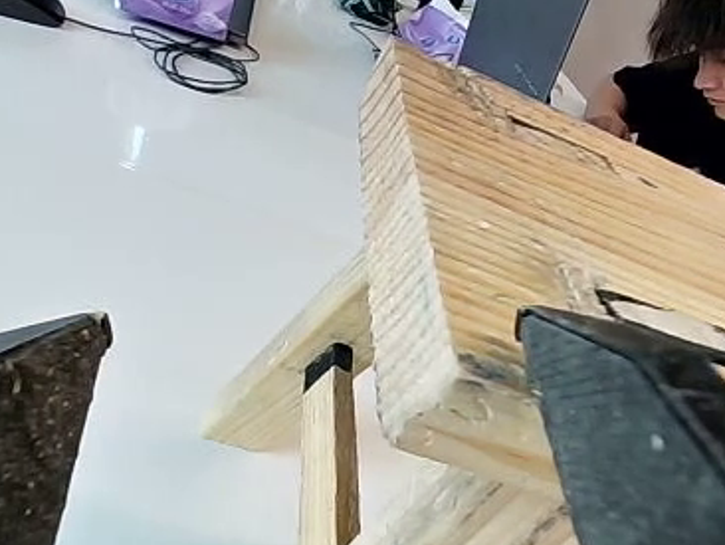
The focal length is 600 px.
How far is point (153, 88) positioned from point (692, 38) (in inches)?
28.62

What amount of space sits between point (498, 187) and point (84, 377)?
0.108 metres

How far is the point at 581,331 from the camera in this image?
0.273ft

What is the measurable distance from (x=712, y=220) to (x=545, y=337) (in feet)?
0.488

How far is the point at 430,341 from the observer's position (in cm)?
10.3

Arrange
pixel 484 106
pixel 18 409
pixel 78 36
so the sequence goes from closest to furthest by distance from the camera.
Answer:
pixel 18 409 → pixel 484 106 → pixel 78 36

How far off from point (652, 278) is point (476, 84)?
9.0 cm

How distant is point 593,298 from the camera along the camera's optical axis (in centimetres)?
13.3

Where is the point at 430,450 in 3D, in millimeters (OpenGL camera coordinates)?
(11, -30, -100)

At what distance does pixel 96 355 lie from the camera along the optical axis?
94 mm

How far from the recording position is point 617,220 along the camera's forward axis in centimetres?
17.5

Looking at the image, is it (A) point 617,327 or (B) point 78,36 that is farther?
(B) point 78,36

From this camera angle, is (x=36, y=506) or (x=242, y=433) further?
(x=242, y=433)

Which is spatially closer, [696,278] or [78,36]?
[696,278]

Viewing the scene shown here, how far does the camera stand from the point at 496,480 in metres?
0.104

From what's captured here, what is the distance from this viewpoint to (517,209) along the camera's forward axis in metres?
0.151

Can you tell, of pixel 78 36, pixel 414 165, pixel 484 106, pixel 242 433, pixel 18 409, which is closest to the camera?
pixel 18 409

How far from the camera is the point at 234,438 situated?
12.73 inches

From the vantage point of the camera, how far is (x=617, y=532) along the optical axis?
7.3cm

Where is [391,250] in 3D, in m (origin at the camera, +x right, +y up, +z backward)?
(0.006, 0.005, -0.131)

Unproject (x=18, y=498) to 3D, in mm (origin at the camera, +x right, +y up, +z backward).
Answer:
(-42, -28, -69)

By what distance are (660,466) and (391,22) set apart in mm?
1063
